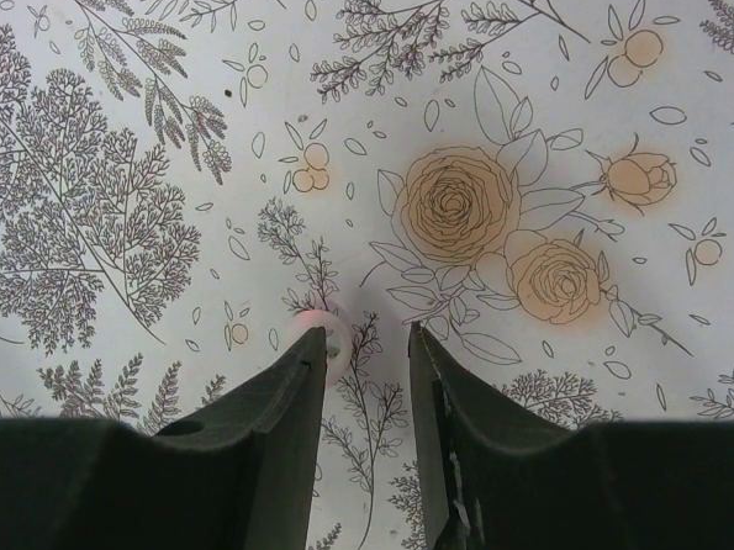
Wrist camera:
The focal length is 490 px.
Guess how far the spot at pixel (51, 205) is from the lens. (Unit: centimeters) 20.1cm.
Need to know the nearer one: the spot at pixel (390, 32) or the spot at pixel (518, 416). The spot at pixel (518, 416).
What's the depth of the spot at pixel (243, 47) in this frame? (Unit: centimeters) 17.4cm.
